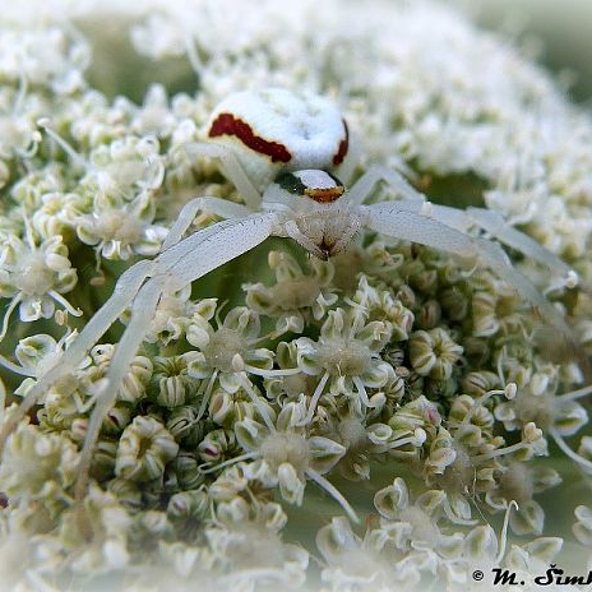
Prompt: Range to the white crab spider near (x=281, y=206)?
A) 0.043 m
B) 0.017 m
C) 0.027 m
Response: A) 0.043 m

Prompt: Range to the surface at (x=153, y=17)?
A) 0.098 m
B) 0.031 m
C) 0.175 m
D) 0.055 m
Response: D) 0.055 m

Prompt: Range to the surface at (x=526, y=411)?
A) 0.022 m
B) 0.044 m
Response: B) 0.044 m

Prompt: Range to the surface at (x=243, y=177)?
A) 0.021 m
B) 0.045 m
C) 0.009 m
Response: B) 0.045 m

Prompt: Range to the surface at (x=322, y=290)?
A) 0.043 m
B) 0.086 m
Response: A) 0.043 m

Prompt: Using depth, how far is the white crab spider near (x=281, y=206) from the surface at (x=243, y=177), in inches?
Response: 0.1 in

